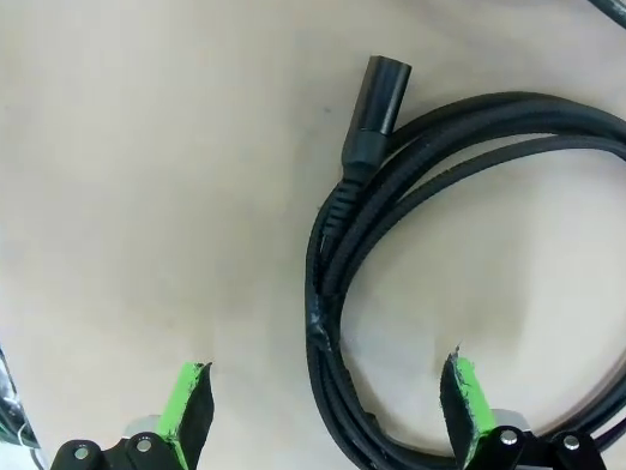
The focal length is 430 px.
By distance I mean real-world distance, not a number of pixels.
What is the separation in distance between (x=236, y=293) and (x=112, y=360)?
0.224ft

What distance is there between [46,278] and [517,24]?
0.202 meters

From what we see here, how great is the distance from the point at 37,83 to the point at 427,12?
5.58 inches

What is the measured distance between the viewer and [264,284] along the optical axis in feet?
0.499

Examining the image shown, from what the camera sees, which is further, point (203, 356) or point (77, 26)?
point (203, 356)

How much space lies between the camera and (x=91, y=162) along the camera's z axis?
14.3 cm

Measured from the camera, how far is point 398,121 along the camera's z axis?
13.3cm

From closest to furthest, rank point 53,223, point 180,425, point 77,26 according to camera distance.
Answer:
point 180,425 < point 77,26 < point 53,223

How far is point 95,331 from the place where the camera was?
163mm

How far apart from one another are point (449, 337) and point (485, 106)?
0.084 metres

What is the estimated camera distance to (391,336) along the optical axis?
0.155 meters

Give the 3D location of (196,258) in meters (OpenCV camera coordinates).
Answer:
(-0.042, 0.008, 0.151)

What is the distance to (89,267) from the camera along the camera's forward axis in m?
0.155

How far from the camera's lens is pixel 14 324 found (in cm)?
16.6

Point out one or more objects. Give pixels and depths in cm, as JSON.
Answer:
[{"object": "chunky black cylindrical plug", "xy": [377, 96], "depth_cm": 11.9}, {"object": "round coil", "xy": [325, 275], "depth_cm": 13.9}]

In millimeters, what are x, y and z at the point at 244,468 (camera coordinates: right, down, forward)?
(-33, 108, 180)

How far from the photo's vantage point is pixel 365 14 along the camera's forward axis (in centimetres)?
12.4
